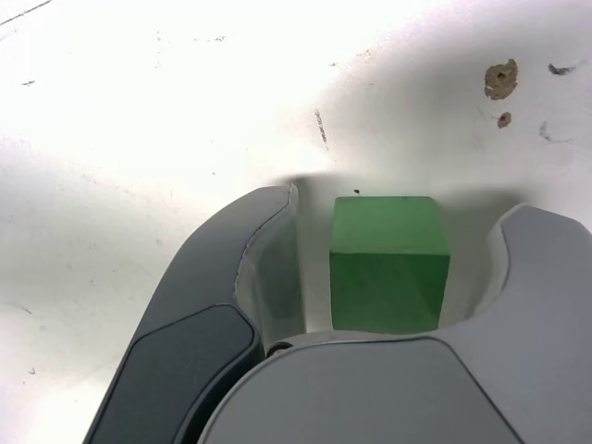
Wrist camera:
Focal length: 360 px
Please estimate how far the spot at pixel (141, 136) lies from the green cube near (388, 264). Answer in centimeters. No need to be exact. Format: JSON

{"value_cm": 11}

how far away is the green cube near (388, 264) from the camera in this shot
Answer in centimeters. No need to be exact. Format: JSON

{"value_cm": 12}

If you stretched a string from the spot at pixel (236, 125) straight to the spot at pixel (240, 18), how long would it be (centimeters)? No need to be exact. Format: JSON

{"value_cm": 4}

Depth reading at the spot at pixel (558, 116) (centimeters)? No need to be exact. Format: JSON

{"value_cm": 12}

